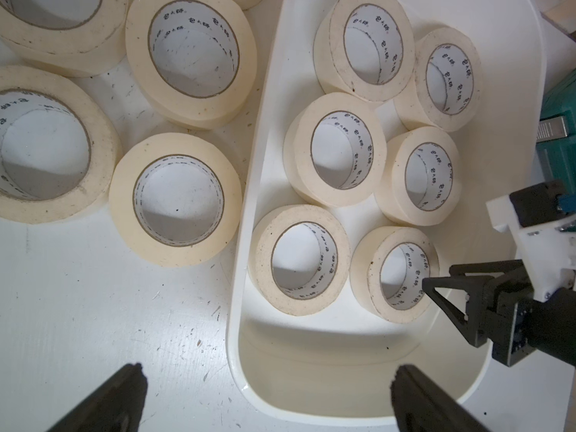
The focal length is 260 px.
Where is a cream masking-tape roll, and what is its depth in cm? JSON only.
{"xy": [192, 58], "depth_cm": 26.9}
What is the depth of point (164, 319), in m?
0.276
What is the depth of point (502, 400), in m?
0.457
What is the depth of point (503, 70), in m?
0.339
